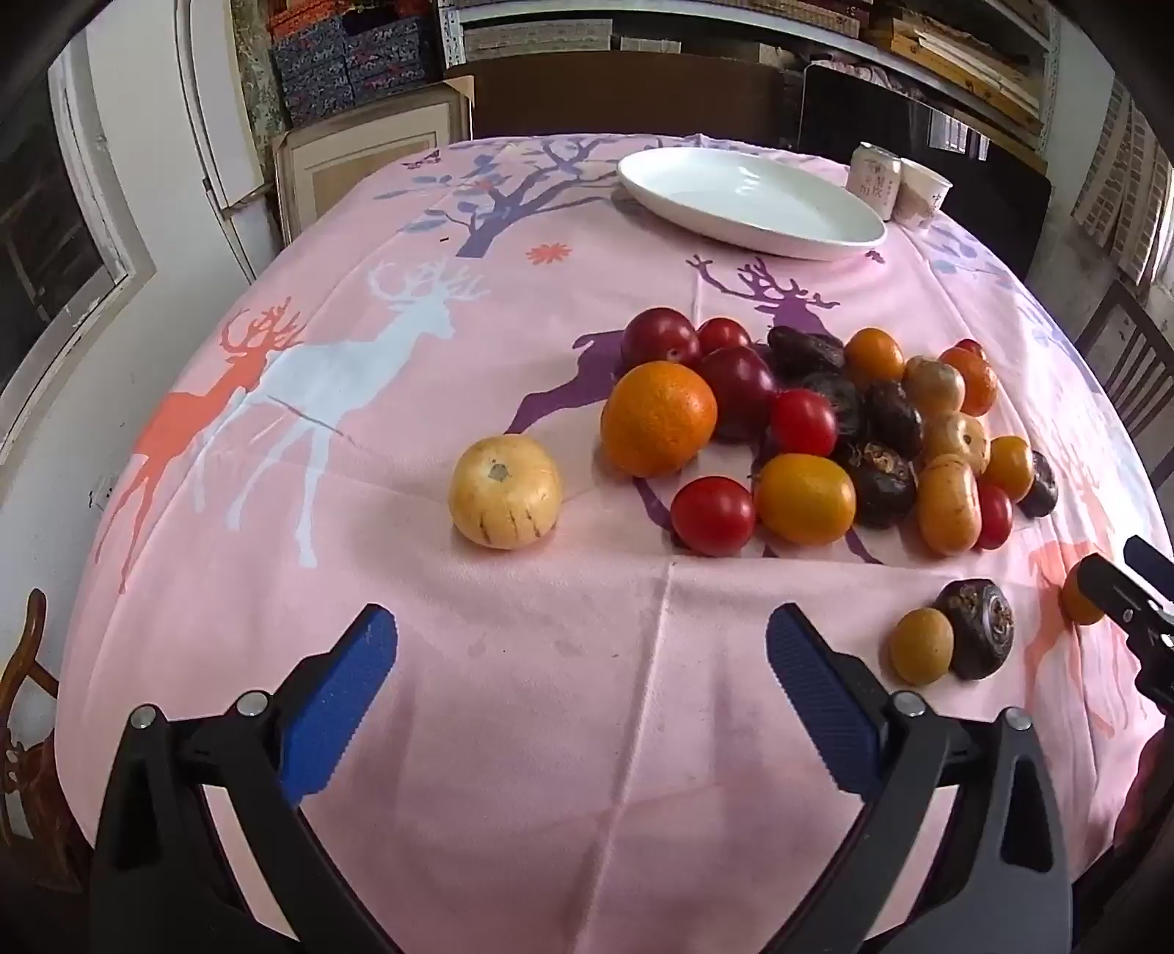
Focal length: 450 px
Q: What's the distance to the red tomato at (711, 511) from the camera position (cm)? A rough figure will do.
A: 15 cm
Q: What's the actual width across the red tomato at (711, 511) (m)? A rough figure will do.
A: 0.03 m
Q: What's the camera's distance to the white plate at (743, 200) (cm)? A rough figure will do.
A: 36 cm
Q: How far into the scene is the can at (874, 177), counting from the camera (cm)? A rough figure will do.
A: 34 cm
